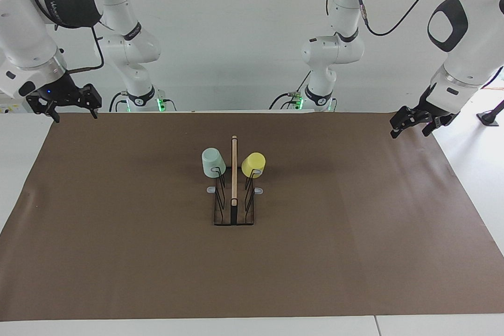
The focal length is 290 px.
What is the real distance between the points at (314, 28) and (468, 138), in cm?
93.9
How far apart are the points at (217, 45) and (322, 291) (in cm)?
140.3
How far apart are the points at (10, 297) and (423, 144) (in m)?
1.521
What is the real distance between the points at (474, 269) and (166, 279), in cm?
93.4
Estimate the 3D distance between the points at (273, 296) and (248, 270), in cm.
10.2
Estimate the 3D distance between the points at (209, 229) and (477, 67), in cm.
76.9
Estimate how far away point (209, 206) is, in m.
0.982
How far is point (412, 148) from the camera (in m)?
1.155
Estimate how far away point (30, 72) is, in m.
0.532
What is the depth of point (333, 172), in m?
1.068
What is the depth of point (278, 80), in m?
1.890
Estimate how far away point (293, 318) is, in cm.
78.5
